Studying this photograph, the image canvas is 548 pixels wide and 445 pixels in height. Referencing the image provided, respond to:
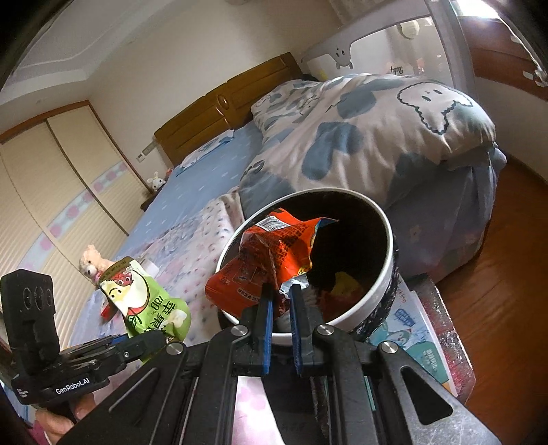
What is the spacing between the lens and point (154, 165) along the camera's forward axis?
2235mm

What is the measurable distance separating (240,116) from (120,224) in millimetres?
1741

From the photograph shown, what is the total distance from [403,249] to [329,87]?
2.268 feet

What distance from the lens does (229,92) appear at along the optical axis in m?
1.808

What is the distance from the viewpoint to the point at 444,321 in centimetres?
36.1

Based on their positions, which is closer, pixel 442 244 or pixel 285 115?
pixel 442 244

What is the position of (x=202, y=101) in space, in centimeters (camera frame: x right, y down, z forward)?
(-81.6, -143.5, 183.2)

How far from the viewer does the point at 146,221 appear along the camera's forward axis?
46.29 inches

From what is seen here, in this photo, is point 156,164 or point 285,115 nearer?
point 285,115

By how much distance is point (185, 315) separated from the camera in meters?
0.153

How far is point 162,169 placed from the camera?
2279 mm

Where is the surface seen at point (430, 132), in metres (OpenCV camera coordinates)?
(0.247, -0.167, 0.249)

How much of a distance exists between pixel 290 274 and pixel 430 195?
1.354 feet

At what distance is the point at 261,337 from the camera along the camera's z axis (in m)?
0.074

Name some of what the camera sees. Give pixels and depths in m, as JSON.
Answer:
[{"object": "white bin", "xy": [387, 240], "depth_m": 0.174}, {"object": "orange wrapper", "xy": [274, 253], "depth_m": 0.108}]

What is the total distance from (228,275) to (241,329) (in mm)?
62

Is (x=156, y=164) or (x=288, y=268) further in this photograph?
(x=156, y=164)

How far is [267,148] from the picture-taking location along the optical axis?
50.5 cm
